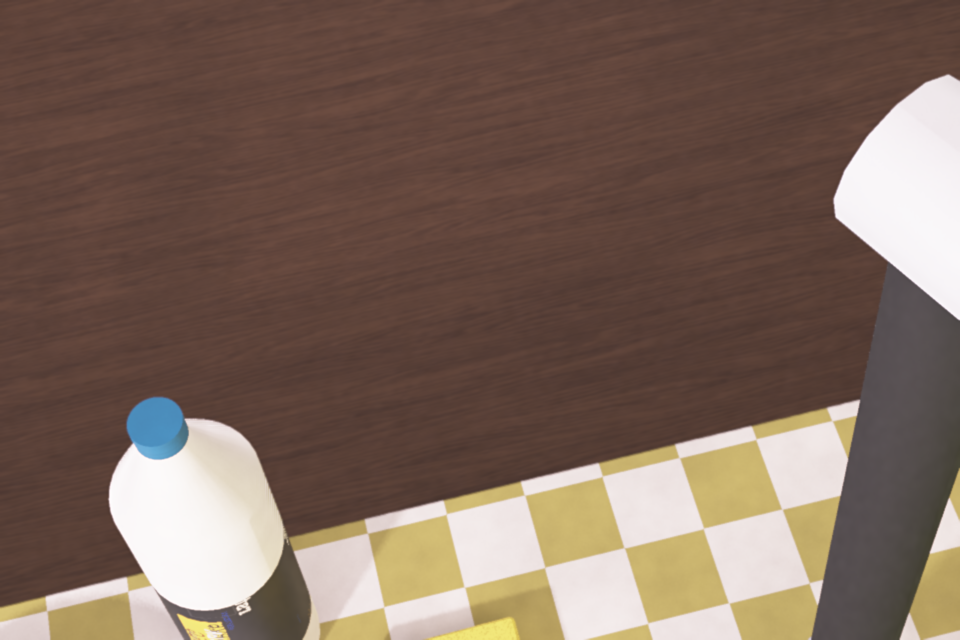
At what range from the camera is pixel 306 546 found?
118.1cm

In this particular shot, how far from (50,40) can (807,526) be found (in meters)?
1.465

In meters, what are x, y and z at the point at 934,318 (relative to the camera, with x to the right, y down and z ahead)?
(0.152, -0.001, 0.553)

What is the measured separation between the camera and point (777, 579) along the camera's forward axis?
45.11 inches

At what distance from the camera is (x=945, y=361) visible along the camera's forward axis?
0.575 meters

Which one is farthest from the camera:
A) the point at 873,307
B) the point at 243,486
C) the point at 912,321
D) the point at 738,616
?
the point at 873,307

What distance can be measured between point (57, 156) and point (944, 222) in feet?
5.890

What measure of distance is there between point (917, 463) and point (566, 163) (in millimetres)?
1473

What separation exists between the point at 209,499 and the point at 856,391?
3.759 feet

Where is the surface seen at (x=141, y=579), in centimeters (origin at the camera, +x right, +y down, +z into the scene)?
(-24.0, 18.4, 117.5)

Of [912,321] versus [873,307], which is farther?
[873,307]

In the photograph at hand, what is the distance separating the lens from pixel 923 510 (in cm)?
69.1

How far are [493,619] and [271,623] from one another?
17.4 cm

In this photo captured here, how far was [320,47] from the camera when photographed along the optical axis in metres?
2.225

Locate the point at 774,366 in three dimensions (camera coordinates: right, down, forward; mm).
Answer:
(342, 54, 1925)

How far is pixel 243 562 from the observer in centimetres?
96.0

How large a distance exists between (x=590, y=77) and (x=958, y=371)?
162.4 centimetres

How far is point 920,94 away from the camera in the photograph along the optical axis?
52.0 cm

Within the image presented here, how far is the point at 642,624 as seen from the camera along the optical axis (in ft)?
3.722

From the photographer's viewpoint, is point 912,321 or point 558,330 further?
point 558,330

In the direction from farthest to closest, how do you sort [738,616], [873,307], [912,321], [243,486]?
1. [873,307]
2. [738,616]
3. [243,486]
4. [912,321]

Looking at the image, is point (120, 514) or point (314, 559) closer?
point (120, 514)

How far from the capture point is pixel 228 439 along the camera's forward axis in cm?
94.0
